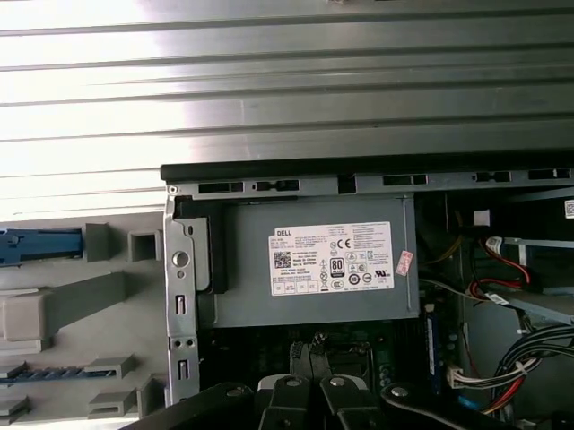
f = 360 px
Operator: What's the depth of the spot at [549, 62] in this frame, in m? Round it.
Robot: Depth: 0.39 meters.
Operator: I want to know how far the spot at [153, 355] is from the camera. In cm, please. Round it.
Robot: Around 37 centimeters.
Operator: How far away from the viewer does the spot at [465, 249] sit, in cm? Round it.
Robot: Maybe 36 centimeters.
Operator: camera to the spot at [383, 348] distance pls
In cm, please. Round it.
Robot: Looks like 36 centimeters.
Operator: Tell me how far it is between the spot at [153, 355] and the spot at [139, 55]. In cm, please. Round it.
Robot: It's about 32 centimeters.
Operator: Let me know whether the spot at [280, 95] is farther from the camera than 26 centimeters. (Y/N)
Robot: Y
